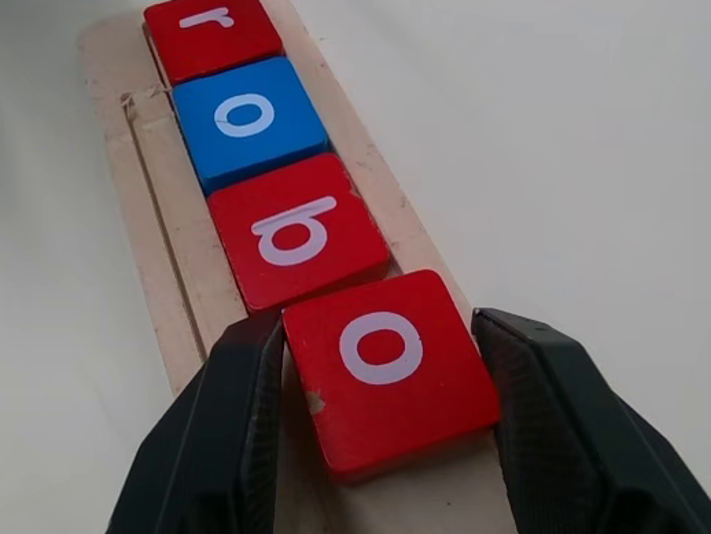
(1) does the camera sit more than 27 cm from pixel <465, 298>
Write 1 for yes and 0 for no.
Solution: 0
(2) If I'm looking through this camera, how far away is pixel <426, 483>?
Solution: 9.5 cm
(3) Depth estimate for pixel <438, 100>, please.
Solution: 14.6 cm
